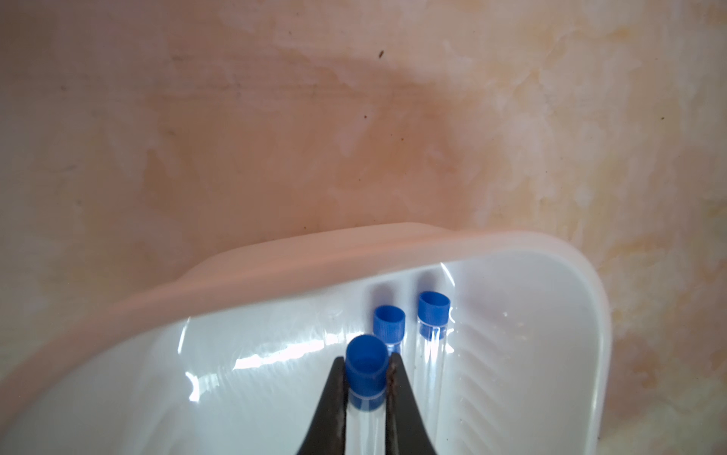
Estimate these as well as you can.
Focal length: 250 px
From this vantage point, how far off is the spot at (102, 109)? around 8.6 centimeters
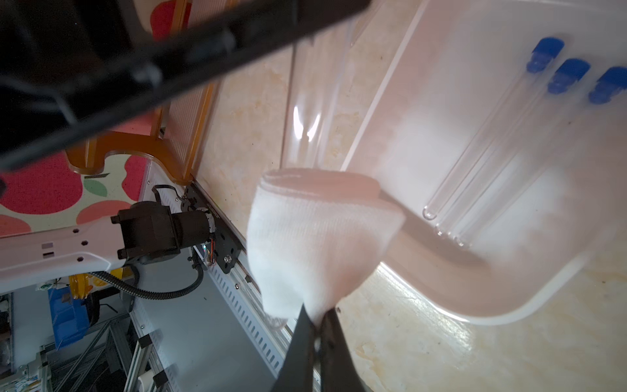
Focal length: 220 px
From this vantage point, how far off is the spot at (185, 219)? around 39.4 centimeters
